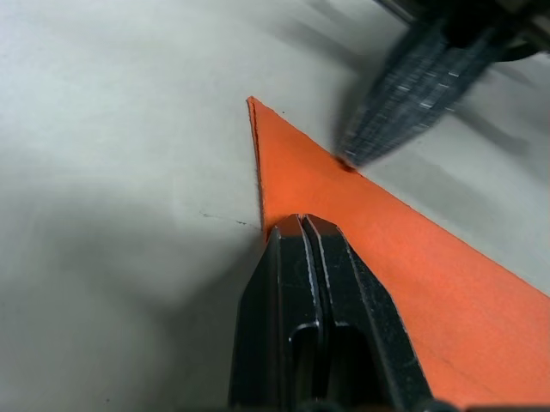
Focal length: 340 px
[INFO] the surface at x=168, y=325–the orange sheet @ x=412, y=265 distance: 7.4 cm
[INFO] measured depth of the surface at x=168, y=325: 8.4 cm
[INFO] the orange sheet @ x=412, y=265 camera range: 10.6 cm
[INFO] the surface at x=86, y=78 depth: 10.9 cm
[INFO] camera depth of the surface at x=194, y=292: 9.0 cm
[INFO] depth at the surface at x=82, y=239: 8.9 cm
